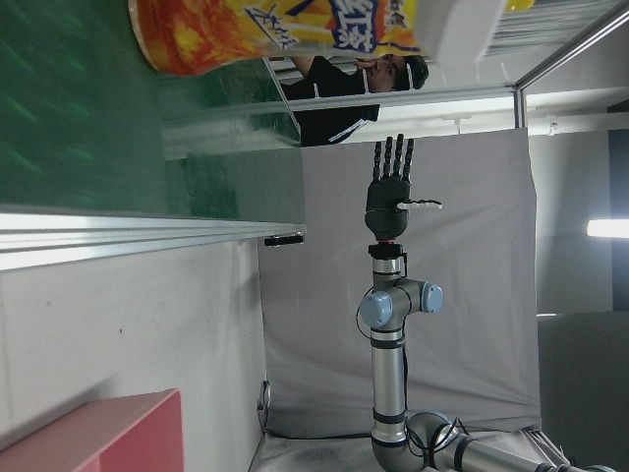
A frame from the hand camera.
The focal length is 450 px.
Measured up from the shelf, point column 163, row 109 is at 0.0 cm.
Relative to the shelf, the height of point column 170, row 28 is 1.9 cm.
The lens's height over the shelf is 10.4 cm.
